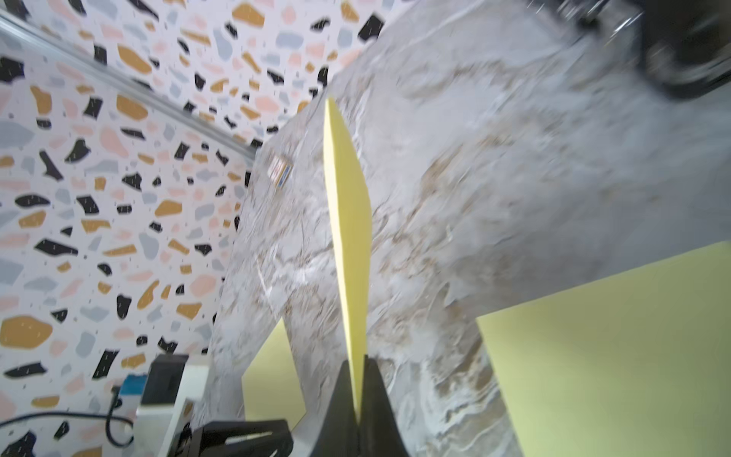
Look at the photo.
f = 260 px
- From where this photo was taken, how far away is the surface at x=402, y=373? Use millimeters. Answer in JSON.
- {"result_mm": 250}
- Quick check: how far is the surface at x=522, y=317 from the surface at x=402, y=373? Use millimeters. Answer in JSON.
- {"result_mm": 121}
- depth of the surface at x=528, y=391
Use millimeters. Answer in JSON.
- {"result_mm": 180}
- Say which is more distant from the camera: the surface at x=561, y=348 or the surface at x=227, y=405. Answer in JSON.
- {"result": "surface at x=227, y=405"}
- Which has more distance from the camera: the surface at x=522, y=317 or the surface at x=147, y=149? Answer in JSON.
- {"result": "surface at x=147, y=149"}
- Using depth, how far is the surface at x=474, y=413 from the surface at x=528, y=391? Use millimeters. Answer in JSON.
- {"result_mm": 45}
